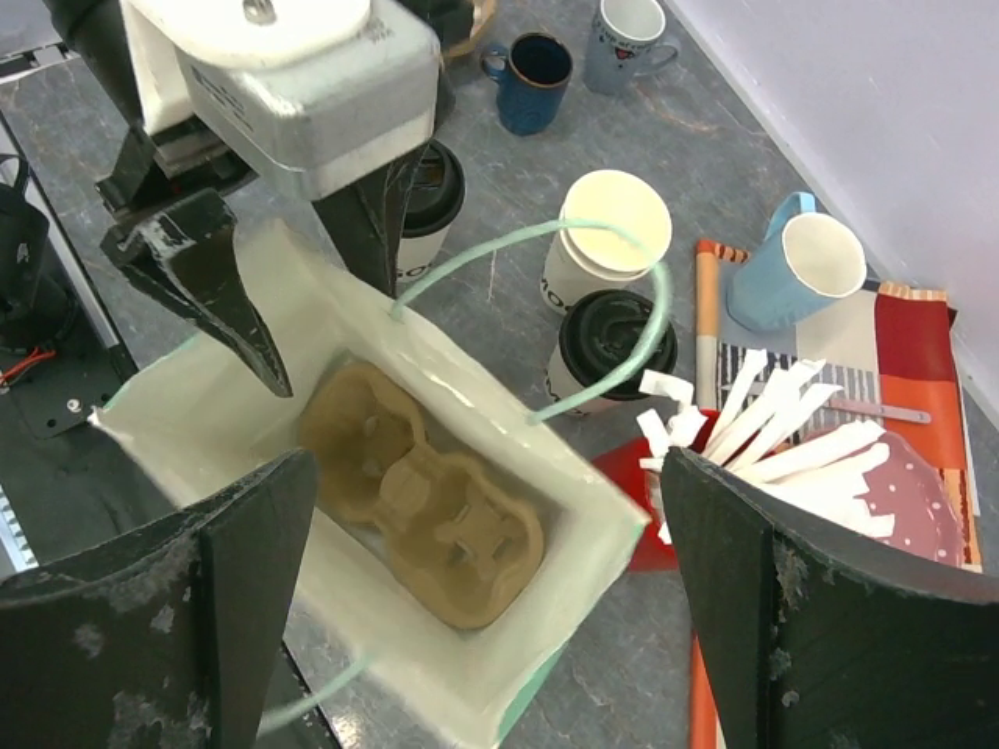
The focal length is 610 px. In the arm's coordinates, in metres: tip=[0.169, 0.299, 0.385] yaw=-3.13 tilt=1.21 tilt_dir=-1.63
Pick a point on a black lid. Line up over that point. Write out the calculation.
Black lid: at (434, 198)
Spot straight below the gripper: (413, 546)
Gap right in the picture ≈ 0.002 m
Gap up in the picture ≈ 0.242 m
Picture right, in the arm's axes = (cos(yaw), sin(yaw)) = (cos(-3.13), sin(-3.13)) = (-1.000, -0.012)
Picture up, in the arm's axes = (-sin(yaw), cos(yaw)) = (0.012, -1.000)
Move = gap right × picture right + gap up × picture up = 0.002 × (-1.000, -0.012) + 0.242 × (0.012, -1.000) = (0.001, -0.242) m
New position = tip + move = (0.169, 0.299) + (0.001, -0.242) = (0.170, 0.057) m
Length of the move = √(0.001² + (-0.242)²) = 0.242 m
Lined up before the move (within 0.02 m)? 0.242 ≥ 0.02, so no
